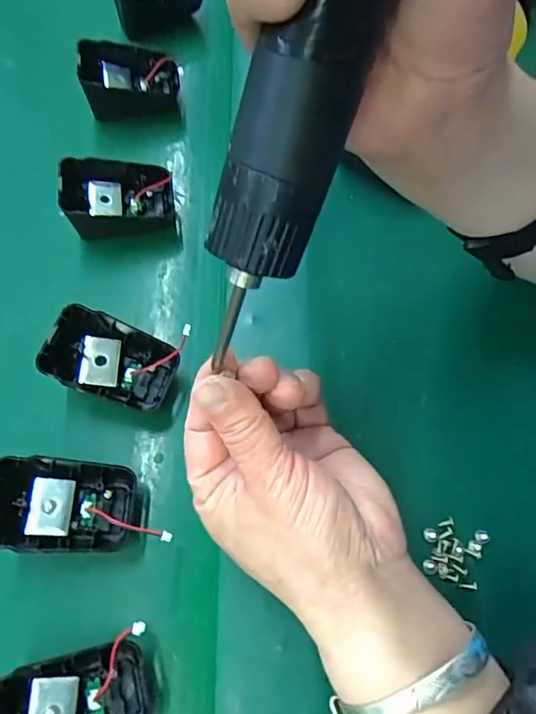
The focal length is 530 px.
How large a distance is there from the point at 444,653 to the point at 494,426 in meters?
0.157

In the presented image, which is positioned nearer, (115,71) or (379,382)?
(379,382)

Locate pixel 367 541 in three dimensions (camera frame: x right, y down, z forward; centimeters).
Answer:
(3.7, 6.9, 20.0)

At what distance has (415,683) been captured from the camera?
186 millimetres

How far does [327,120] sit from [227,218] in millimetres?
42

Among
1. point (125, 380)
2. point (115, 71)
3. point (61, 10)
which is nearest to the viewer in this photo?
point (125, 380)

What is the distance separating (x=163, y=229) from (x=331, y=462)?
0.202 metres

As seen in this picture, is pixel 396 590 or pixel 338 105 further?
pixel 396 590

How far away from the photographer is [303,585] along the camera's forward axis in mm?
193

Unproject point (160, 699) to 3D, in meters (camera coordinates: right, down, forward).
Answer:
(-0.053, 0.169, 0.264)

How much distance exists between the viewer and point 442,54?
158mm

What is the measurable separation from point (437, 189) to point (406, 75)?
5.4 cm

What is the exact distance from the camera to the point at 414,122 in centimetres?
17.6

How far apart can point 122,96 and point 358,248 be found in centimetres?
19.8

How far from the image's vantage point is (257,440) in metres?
0.203

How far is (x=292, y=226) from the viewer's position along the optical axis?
168 mm

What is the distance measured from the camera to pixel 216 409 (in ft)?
0.664

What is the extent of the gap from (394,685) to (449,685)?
0.019 m

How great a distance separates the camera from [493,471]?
31.1cm

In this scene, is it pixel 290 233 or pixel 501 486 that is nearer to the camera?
pixel 290 233

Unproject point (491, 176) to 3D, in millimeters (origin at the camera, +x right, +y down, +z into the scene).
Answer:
(85, -69, 204)

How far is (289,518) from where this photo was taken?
19.4 centimetres

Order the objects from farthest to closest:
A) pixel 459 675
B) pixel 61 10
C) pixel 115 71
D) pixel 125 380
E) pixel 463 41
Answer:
pixel 61 10, pixel 115 71, pixel 125 380, pixel 459 675, pixel 463 41
